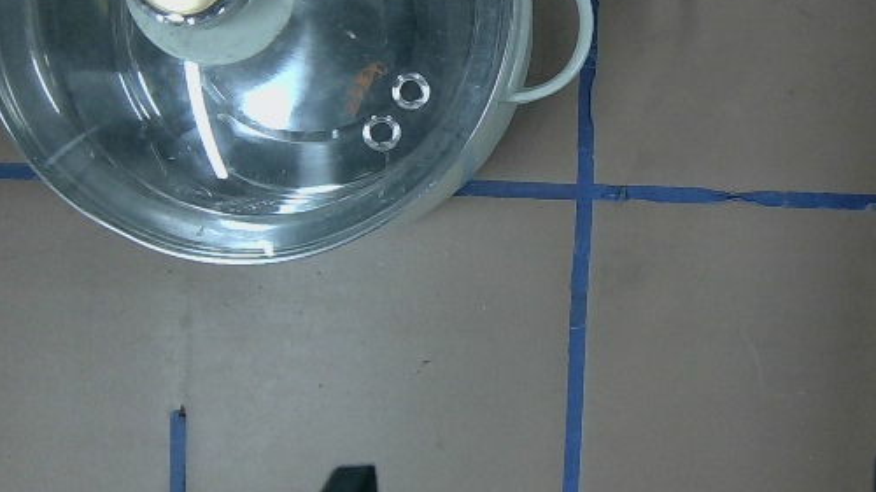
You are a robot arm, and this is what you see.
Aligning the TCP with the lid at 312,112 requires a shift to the left.
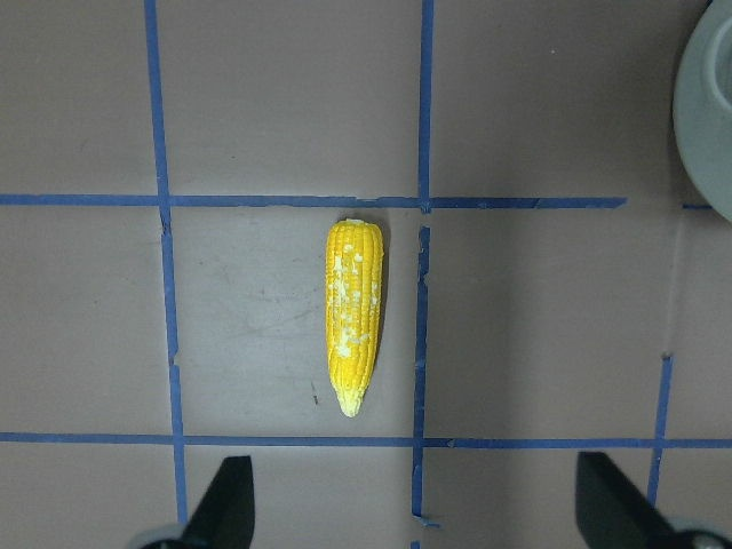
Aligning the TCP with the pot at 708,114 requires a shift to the right.
